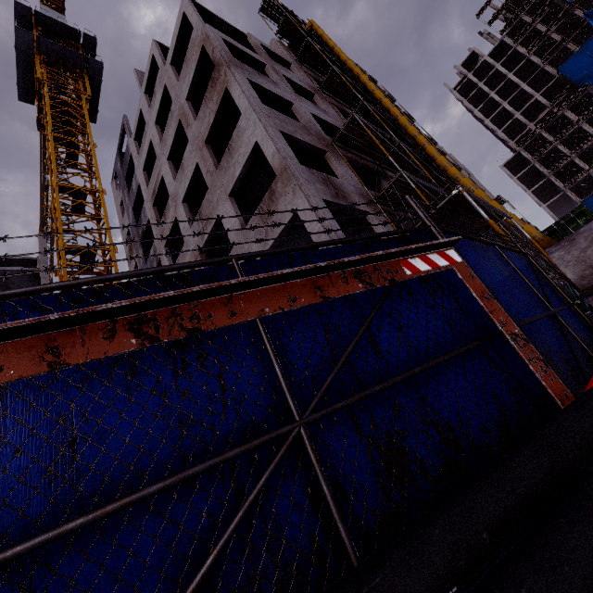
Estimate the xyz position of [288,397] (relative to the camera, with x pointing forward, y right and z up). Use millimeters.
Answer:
(1599, -42, -542)

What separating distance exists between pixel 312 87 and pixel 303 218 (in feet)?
52.0

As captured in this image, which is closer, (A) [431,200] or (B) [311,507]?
(B) [311,507]

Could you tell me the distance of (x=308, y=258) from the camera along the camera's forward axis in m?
2.30

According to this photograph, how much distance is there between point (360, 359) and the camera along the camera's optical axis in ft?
6.41

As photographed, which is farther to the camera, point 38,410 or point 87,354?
point 38,410

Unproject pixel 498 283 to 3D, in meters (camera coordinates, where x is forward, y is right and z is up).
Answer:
(3.18, 2.16, 0.13)

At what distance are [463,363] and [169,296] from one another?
200cm

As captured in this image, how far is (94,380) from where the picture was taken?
1473 millimetres

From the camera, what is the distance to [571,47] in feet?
184

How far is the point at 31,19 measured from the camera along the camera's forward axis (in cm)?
2492

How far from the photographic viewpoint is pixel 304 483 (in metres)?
1.48

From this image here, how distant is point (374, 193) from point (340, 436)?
46.3 ft

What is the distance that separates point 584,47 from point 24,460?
87.2 metres

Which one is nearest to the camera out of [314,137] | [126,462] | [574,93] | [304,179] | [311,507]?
[126,462]

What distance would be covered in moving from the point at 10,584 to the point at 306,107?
62.6ft

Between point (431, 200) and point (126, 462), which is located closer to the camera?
point (126, 462)

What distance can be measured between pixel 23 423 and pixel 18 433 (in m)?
0.05

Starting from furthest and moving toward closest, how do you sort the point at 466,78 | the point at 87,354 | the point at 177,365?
the point at 466,78
the point at 177,365
the point at 87,354

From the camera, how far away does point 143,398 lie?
58.6 inches

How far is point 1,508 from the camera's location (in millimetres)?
1136

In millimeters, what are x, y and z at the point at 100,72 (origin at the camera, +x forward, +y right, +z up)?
(26062, -17226, 19669)

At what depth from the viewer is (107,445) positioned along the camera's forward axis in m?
1.35
